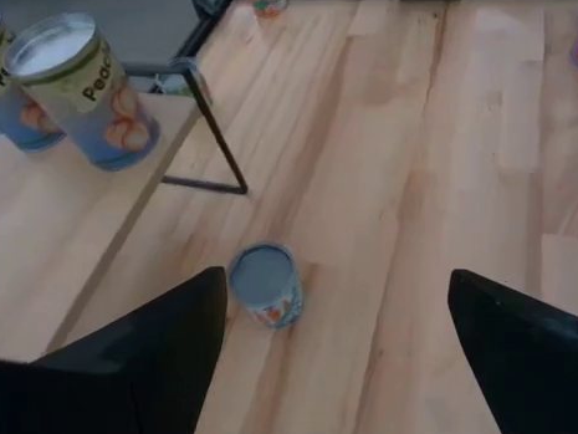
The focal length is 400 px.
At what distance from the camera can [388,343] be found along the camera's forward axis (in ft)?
1.178

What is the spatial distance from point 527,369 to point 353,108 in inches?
19.48

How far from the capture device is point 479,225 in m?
0.404

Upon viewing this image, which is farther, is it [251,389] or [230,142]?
[230,142]

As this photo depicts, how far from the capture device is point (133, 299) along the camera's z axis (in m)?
0.441

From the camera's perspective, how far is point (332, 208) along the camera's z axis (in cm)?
45.4

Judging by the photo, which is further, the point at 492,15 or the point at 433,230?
the point at 492,15

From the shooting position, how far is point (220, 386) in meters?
0.369

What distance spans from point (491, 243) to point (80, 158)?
1.286 feet

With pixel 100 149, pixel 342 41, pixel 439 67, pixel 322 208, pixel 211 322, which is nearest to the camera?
pixel 211 322

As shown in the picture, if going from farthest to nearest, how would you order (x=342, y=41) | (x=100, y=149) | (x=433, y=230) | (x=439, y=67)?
(x=342, y=41), (x=439, y=67), (x=433, y=230), (x=100, y=149)

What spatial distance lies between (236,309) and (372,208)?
0.181 m

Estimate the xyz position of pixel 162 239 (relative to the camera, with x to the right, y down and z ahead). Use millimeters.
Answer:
(-148, 26, 478)

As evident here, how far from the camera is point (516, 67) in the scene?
0.517 metres

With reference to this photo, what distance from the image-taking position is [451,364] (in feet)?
1.109

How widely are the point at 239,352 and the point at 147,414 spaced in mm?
334

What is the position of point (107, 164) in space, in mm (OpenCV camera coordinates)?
(-149, -43, 338)

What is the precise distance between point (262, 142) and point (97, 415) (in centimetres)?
49.7

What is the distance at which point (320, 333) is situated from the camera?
377mm

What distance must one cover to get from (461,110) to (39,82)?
1.457ft

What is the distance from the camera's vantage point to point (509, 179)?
42.6 centimetres

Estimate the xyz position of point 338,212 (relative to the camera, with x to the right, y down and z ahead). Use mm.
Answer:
(56, -5, 449)
